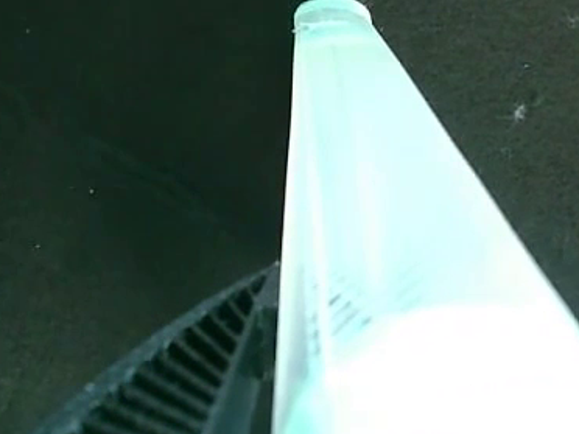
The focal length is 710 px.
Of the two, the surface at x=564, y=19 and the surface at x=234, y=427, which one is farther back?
I'd go with the surface at x=564, y=19.
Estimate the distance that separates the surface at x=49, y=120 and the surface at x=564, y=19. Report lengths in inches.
Looks like 7.8 in.
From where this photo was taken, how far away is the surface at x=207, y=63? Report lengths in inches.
Looks like 10.3 in.
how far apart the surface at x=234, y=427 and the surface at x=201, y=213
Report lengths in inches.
Around 6.6 in, point to point.
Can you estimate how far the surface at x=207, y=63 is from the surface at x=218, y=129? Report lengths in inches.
Roughly 1.0 in.
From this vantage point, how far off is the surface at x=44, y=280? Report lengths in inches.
10.5 in from the camera.
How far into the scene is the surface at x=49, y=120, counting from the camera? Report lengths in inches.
Looks like 10.2 in.
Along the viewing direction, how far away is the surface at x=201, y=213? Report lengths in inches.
Roughly 10.5 in from the viewpoint.
